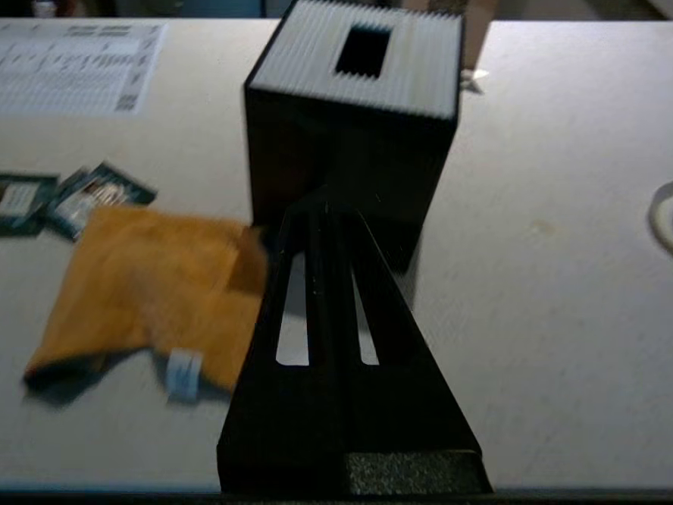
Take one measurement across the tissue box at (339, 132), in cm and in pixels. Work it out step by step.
True span ≈ 12.6 cm
Opposite edges: (246, 122), (449, 144)
Span in the image = √((449 - 246)² + (144 - 122)²) = 204 px
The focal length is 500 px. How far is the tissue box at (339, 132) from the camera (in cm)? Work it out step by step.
Depth = focal length × true span / span in the image = 500 × 12.6 / 204 = 30.9 cm
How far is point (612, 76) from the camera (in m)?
0.58
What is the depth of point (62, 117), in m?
0.52
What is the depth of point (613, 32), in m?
0.66
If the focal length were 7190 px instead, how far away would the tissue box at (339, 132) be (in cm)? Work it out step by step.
Depth = focal length × true span / span in the image = 7190 × 12.6 / 204 = 444.1 cm
